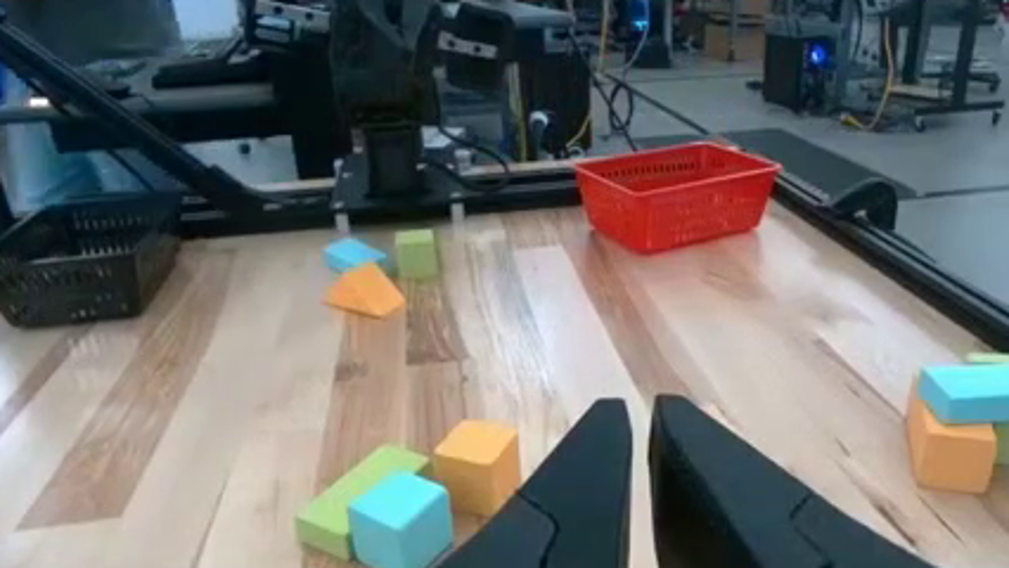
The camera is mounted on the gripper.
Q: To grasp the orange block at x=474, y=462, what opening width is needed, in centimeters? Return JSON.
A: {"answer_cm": 3.9}
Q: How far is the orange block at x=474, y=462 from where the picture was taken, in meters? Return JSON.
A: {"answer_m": 0.339}
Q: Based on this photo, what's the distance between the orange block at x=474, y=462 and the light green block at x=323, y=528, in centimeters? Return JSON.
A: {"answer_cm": 6.9}
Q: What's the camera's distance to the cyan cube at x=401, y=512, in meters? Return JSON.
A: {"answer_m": 0.311}
